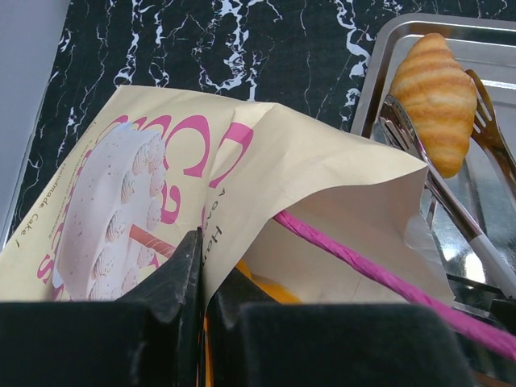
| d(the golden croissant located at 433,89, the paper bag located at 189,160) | 9.9 inches |
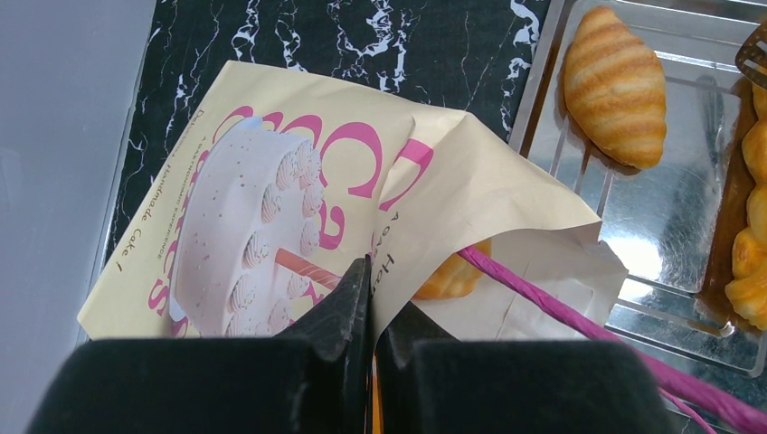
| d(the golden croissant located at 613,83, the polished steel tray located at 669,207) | 4.3 inches |
